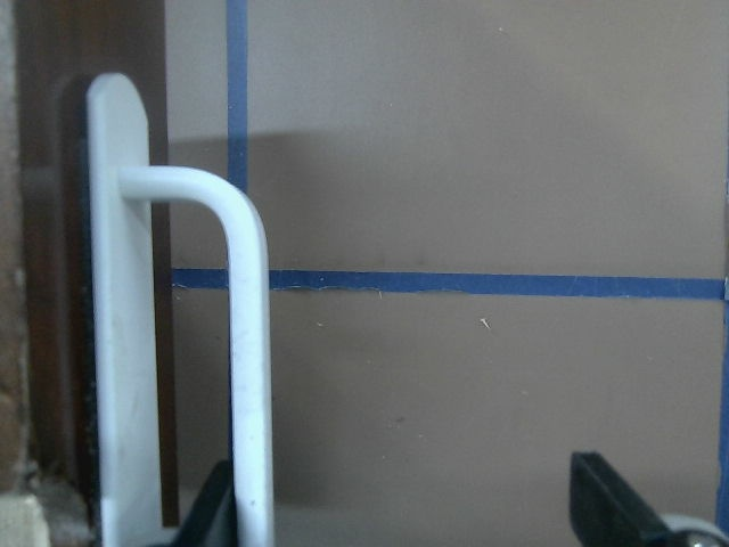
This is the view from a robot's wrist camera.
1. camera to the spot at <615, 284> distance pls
approximately 24.8 cm
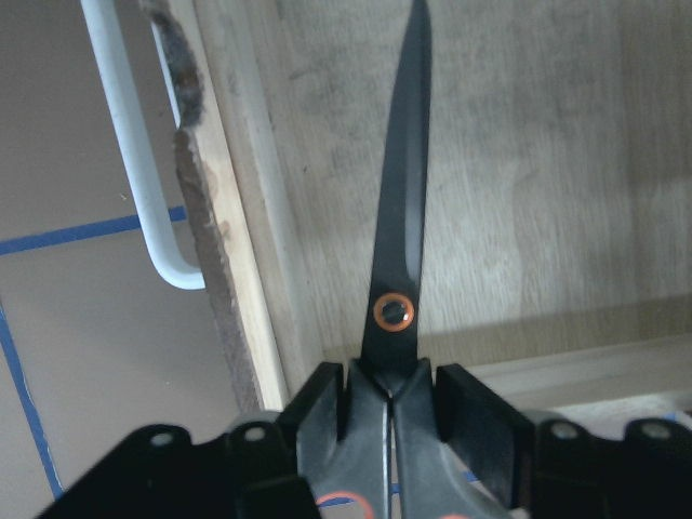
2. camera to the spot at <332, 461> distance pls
approximately 12.9 cm
